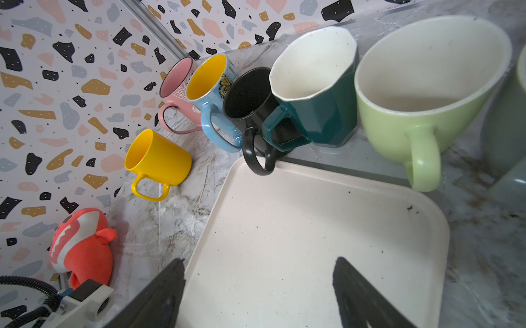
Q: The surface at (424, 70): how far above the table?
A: 6.9cm
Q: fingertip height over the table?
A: 14.1cm
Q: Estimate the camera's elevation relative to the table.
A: 23.2cm
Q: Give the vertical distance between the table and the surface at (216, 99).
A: 10.2cm
